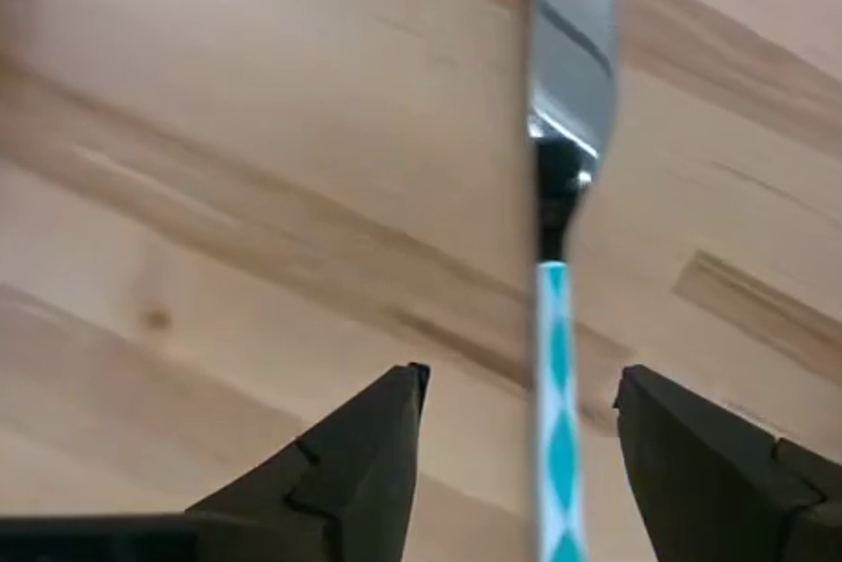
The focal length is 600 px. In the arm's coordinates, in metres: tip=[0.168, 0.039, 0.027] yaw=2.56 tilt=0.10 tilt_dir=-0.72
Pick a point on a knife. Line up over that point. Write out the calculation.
Knife: pixel (555, 335)
Going straight down, the gripper lands at: (535, 327)
Error right in the image ≈ 0.005 m
Error up in the image ≈ -0.002 m
Image right, in the arm's axes = (cos(yaw), sin(yaw)) = (cos(2.56), sin(2.56)) = (-0.836, 0.549)
Image up, in the arm's axes = (-sin(yaw), cos(yaw)) = (-0.549, -0.836)
Move = error right × image right + error up × image up = 0.005 × (-0.836, 0.549) + (-0.002) × (-0.549, -0.836) = (-0.003, 0.004) m
Goal = tip + move = (0.168, 0.039) + (-0.003, 0.004) = (0.165, 0.043) m
Distance to move = √((-0.003)² + 0.004²) = 0.005 m
Lined up before the move (within 0.02 m)? 0.005 < 0.02, so yes
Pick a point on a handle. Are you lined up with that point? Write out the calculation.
Handle: pixel (559, 500)
Going straight down, the gripper lands at: (535, 327)
Error right in the image ≈ 0.009 m
Error up in the image ≈ -0.046 m
Image right, in the arm's axes = (cos(yaw), sin(yaw)) = (cos(2.56), sin(2.56)) = (-0.836, 0.549)
Image up, in the arm's axes = (-sin(yaw), cos(yaw)) = (-0.549, -0.836)
Move = error right × image right + error up × image up = 0.009 × (-0.836, 0.549) + (-0.046) × (-0.549, -0.836) = (0.018, 0.043) m
Goal = tip + move = (0.168, 0.039) + (0.018, 0.043) = (0.186, 0.082) m
Distance to move = √(0.018² + 0.043²) = 0.047 m
Lined up (within 0.02 m)? 0.047 ≥ 0.02, so no
